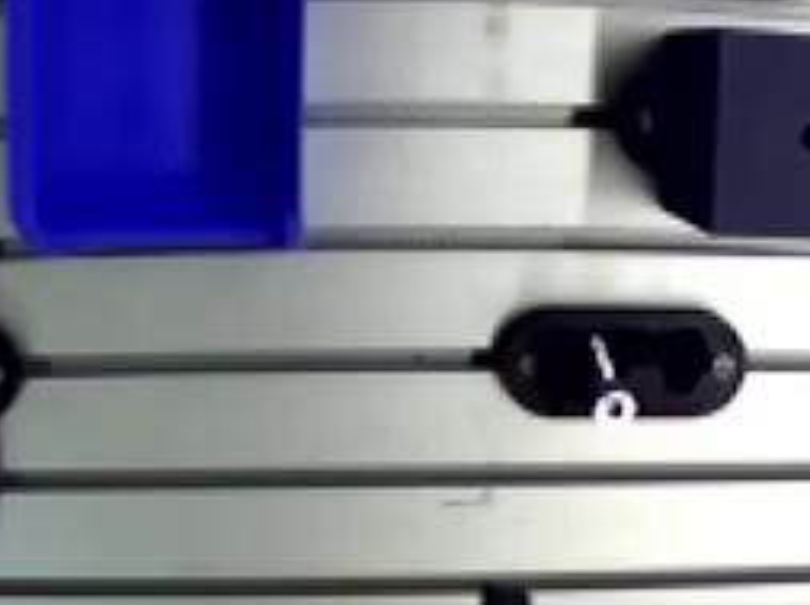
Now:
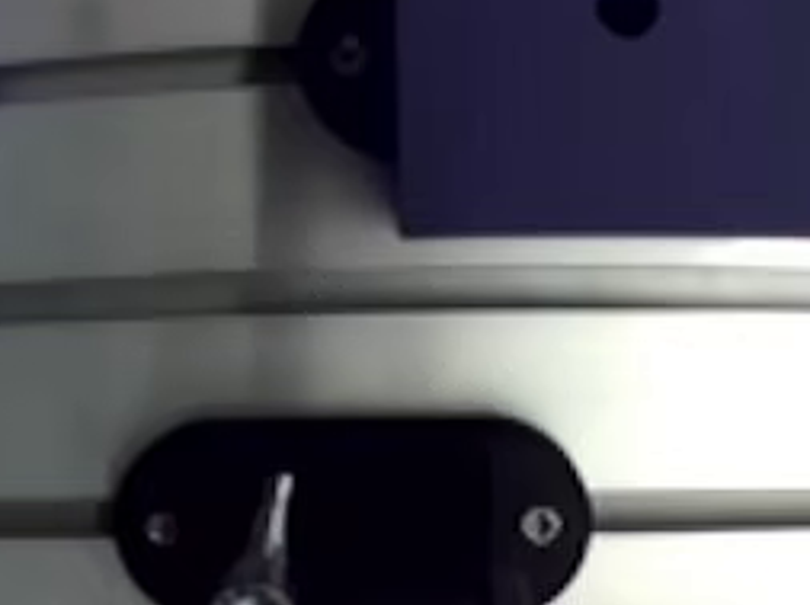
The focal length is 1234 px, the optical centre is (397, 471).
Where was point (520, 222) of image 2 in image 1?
[764, 233]
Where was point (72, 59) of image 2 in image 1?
[483, 103]
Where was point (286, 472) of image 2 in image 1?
[597, 336]
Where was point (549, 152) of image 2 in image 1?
[778, 203]
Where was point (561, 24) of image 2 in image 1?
[788, 145]
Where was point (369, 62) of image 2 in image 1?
[655, 124]
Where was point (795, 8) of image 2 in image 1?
out of view
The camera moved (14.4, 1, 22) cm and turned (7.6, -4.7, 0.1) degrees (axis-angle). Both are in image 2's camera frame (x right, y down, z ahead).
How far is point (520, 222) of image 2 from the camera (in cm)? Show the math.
In image 1: (764, 233)
Lens distortion: too large to triangulate
Estimated depth ≈ 19.2 cm
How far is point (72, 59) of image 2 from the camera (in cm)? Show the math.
In image 1: (483, 103)
Lens distortion: too large to triangulate
Estimated depth ≈ 25.6 cm
